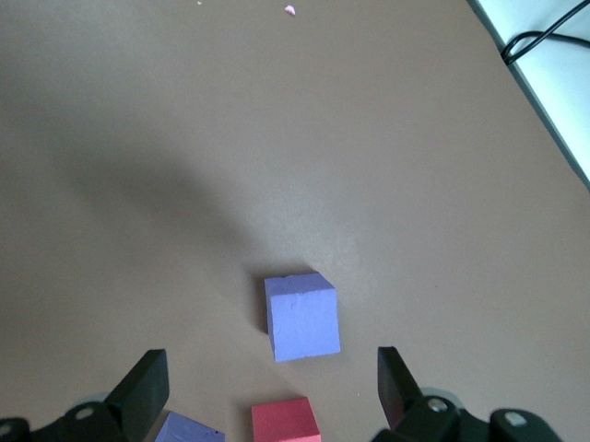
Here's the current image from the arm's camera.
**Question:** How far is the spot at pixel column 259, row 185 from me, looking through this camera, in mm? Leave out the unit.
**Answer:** 348

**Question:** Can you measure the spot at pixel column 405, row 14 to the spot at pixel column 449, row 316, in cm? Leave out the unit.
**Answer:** 32.4

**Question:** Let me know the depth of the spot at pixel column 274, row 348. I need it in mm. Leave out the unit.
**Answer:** 310

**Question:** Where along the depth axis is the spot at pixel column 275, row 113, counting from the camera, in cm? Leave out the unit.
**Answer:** 34.4

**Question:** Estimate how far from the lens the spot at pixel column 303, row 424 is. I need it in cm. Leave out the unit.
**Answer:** 33.8

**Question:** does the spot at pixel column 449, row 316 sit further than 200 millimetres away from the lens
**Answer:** yep

